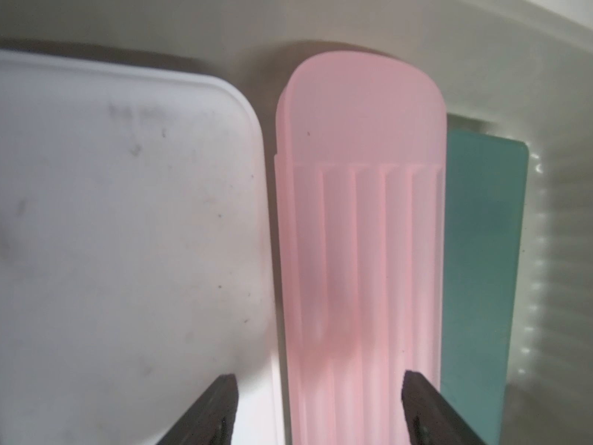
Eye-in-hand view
From the viewpoint of this photo, the pink pencil case @ 357,251 is 11.3 centimetres away.
The straight-line distance between the spot at pixel 398,159 and the pink pencil case @ 357,251 is 4.4 centimetres.
As the crow flies, the spot at pixel 210,315 to the spot at pixel 327,166 is 7.4 centimetres.
The depth of the spot at pixel 224,197 is 9.8 centimetres.
The picture puts the spot at pixel 52,115 at a depth of 7.6 centimetres.
Along the camera's viewing axis, the spot at pixel 398,159 is 11.5 centimetres out.
The distance of the spot at pixel 52,115 from the spot at pixel 240,137 is about 5.7 centimetres.
Along the camera's viewing axis, the spot at pixel 210,315 is 10.0 centimetres out.
